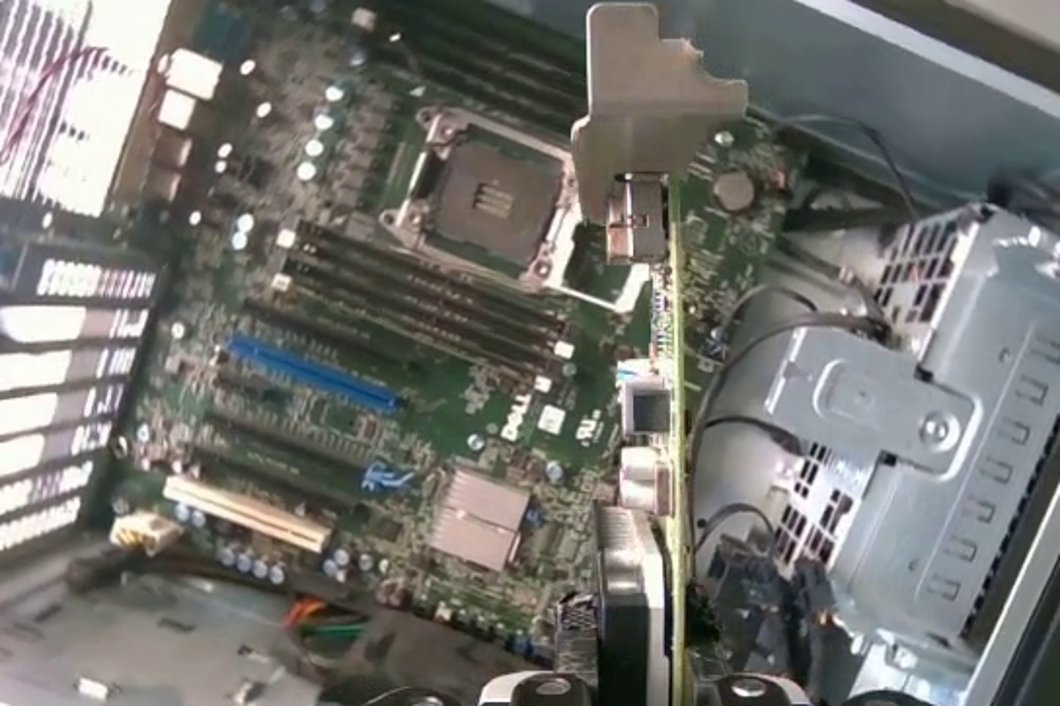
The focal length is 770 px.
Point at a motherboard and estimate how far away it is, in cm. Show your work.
Position in the image: (375, 414)
Edge pixels: (334, 585), (495, 13)
Apparent size = √((495 - 334)² + (585 - 13)²) = 594 px
True size ≈ 30.9 cm
Depth = focal length × true size / apparent size = 770 × 30.9 / 594 = 40.1 cm
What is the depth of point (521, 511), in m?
0.405
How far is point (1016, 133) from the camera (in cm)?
28.9
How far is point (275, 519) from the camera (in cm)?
39.7
